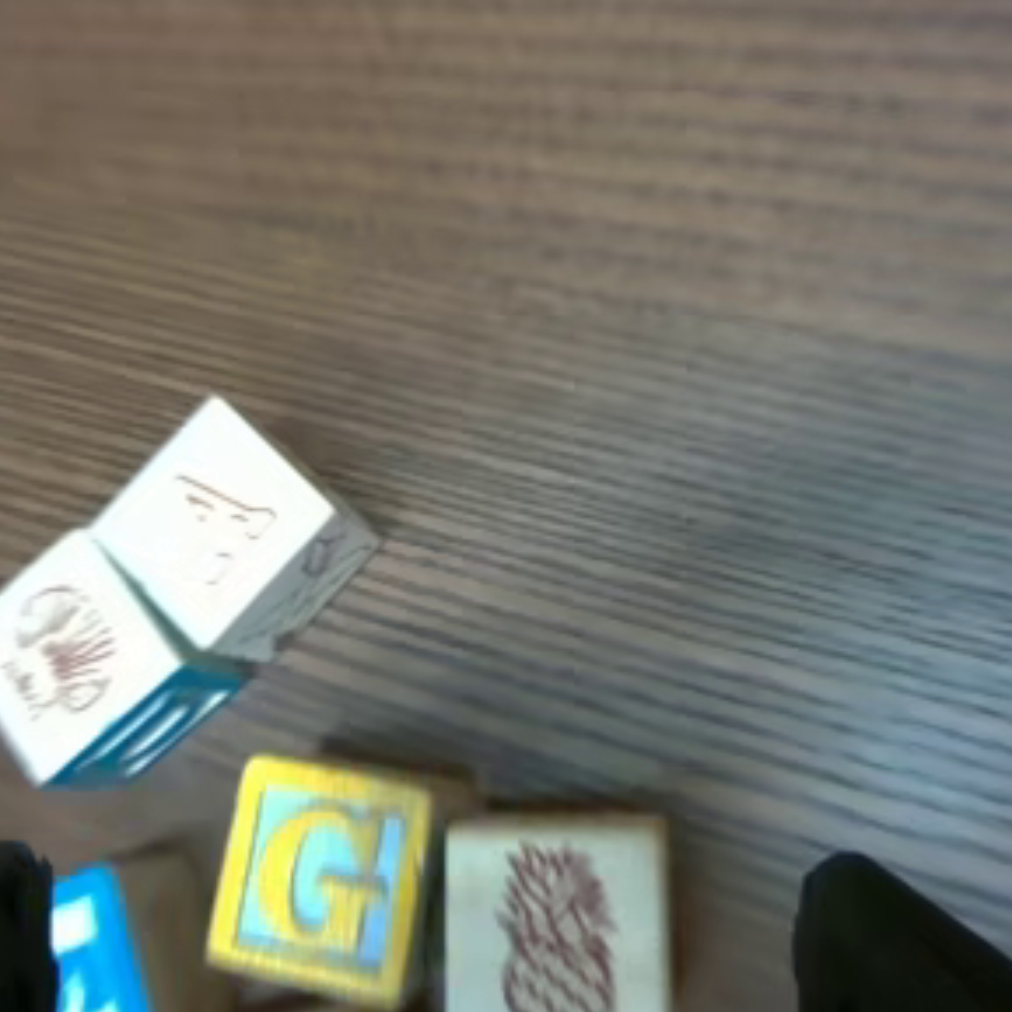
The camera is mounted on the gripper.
Q: To start with the rightmost of the two items in the image, which should the arm pick up, the yellow-faced cube located at (316, 912) or the small cube located at (558, 940)?
A: the small cube
Q: Scanning the photo from its left edge to its right, does the centre come before or after the yellow-faced cube located at (316, 912)?
A: after
